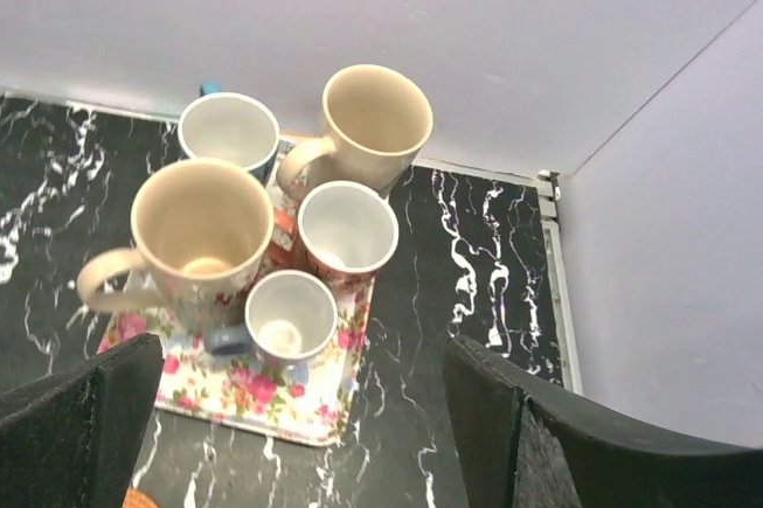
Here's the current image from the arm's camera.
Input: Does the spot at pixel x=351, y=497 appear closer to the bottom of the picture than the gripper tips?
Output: Yes.
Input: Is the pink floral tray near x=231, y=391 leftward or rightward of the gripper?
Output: Left.
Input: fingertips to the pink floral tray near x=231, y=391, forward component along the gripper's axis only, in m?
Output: About 0.125m.
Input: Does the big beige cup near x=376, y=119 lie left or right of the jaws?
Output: Right.
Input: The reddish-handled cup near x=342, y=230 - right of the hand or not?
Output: Yes.
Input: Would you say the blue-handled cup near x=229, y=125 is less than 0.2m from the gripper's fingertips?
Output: No.
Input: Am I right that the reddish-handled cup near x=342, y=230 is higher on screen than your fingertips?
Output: Yes.
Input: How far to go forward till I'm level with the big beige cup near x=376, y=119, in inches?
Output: About 12.1in.
